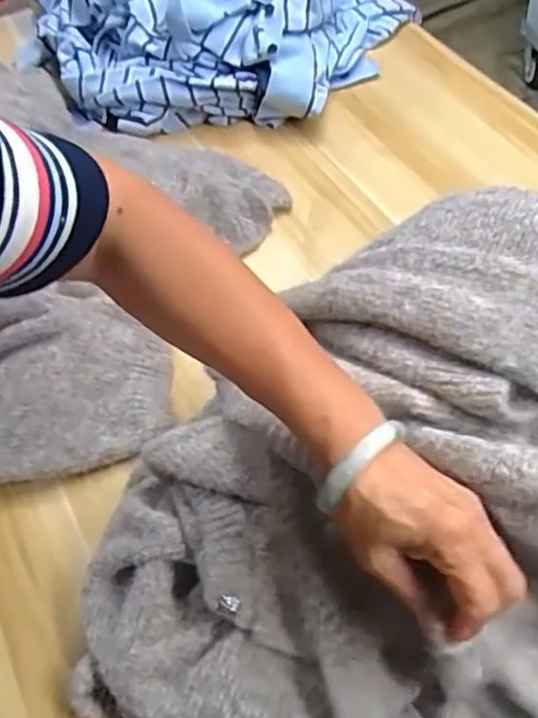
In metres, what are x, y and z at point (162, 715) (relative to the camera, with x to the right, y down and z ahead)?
(-0.076, 0.255, 0.480)

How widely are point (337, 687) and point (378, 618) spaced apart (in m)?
0.052

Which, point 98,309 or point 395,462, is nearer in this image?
point 395,462

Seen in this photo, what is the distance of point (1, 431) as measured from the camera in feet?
2.064

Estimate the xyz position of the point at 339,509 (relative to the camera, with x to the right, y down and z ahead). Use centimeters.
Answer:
(4.1, 8.7, 38.7)

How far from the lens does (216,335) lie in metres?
0.390

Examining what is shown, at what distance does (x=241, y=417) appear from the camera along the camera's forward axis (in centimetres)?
49.9

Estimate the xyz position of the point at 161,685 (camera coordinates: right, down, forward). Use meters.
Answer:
(-0.079, 0.238, 0.488)

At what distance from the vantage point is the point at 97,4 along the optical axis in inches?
36.74

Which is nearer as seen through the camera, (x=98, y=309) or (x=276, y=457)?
(x=276, y=457)

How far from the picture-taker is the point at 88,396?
0.676 m

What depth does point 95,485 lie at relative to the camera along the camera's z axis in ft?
2.137

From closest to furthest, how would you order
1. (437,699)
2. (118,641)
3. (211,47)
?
(437,699) → (118,641) → (211,47)

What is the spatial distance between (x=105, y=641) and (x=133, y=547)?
0.074 meters

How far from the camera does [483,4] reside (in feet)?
8.189

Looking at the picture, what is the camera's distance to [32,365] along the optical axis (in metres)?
0.656

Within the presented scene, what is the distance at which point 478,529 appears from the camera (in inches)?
14.59

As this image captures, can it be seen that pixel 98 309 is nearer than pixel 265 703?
No

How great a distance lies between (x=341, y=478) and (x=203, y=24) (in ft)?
2.368

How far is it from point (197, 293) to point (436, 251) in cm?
17.4

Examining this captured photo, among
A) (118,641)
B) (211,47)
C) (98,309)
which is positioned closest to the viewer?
(118,641)

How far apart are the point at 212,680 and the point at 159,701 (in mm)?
45

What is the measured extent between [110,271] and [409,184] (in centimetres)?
56.8
